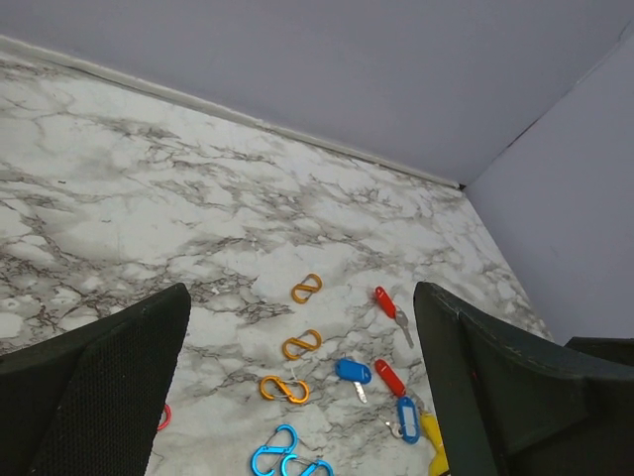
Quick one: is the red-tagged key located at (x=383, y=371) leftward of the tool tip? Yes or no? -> no
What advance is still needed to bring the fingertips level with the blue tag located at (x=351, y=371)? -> Looks like 8.2 centimeters.
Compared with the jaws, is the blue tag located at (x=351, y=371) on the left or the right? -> Right.
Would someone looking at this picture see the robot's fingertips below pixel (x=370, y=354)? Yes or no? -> No.
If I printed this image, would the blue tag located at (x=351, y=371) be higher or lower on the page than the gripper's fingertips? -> In the image, the blue tag located at (x=351, y=371) appears lower than the gripper's fingertips.
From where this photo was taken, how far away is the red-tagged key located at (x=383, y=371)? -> Maybe 44.8 centimeters.
